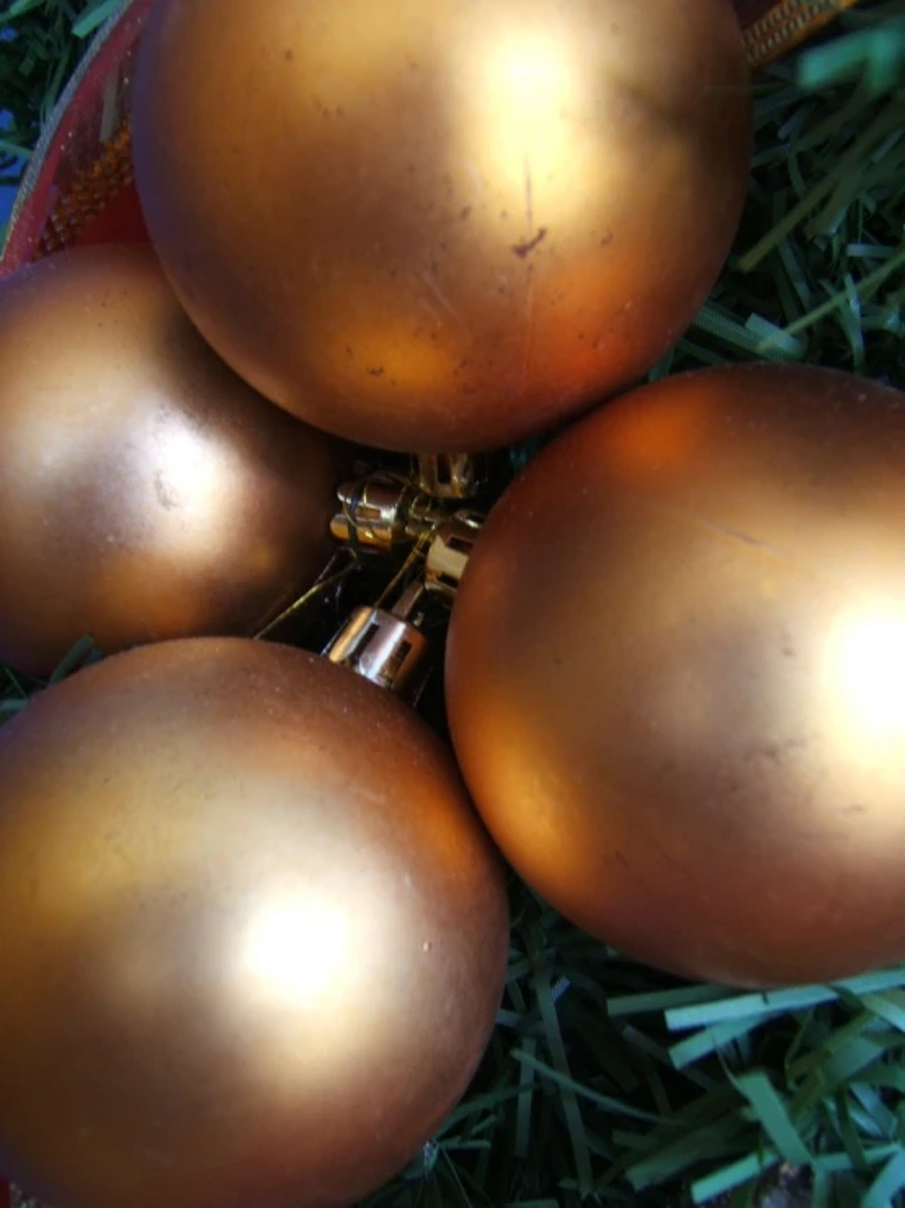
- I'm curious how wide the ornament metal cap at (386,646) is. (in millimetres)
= 8
